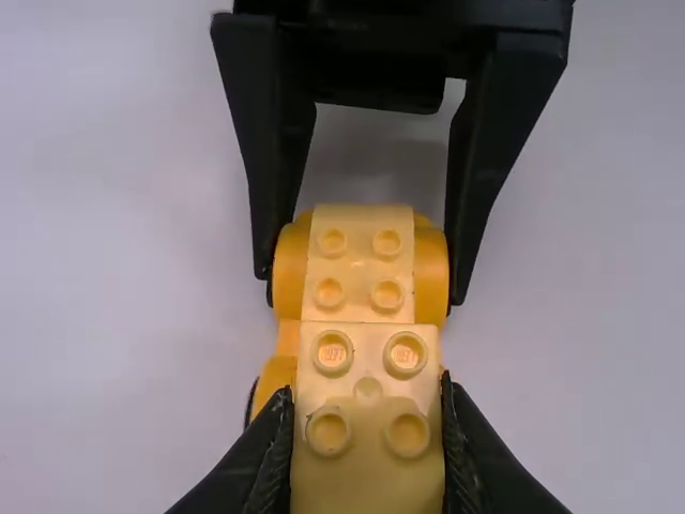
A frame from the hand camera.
Question: As seen in the photo, which lies farther from the camera: the point at (71, 119) or the pale yellow brick at (366, 387)?
Answer: The point at (71, 119).

Question: Report the depth value at the point at (612, 202).
Answer: 17.6 centimetres.

Question: Can you tell how far the point at (628, 287) is from the camera?
Answer: 16.0 centimetres.

Question: what is distance of the point at (316, 177) to the camera
Answer: 18.4 centimetres.

Question: Distance of the point at (422, 227) from the lens?
Answer: 13.4 centimetres.

